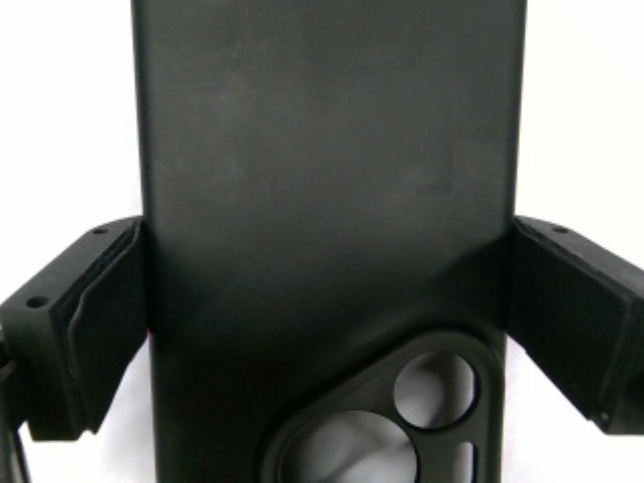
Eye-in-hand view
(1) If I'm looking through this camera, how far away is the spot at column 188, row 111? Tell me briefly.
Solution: 7.9 centimeters or so.
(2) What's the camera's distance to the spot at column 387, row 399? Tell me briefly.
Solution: Somewhere near 8.7 centimeters.
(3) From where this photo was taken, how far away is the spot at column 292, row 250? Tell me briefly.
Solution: It's 8.3 centimeters away.
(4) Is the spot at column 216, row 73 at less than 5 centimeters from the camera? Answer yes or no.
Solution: no
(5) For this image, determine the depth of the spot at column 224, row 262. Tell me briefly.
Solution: About 8.3 centimeters from the camera.
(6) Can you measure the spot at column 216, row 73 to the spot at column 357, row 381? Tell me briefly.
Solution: approx 6.4 centimeters
